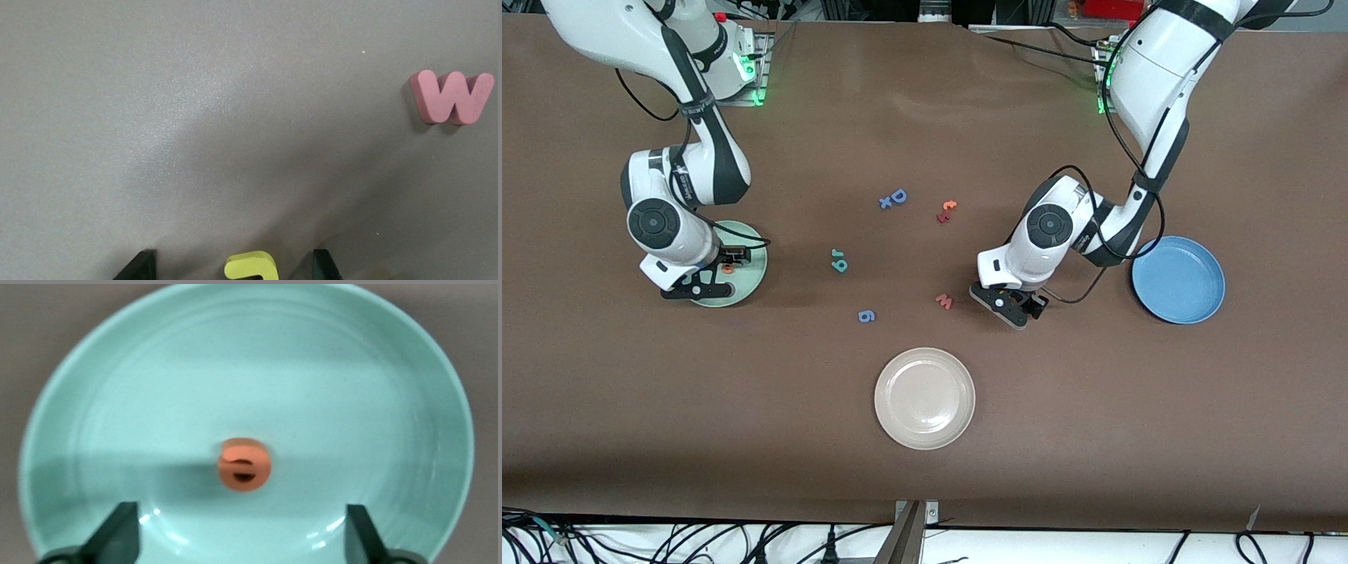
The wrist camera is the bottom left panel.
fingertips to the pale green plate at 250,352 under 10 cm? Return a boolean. true
